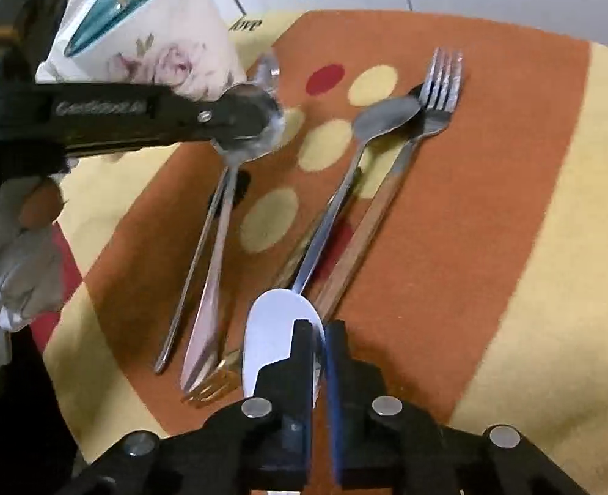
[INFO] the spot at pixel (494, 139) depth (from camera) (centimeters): 16.9
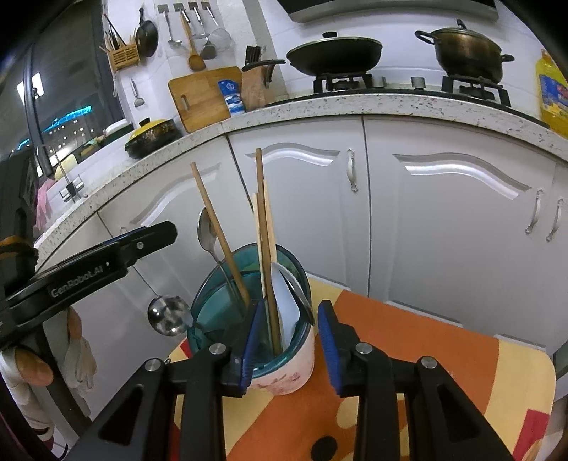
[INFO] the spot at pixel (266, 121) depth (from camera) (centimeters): 49.0
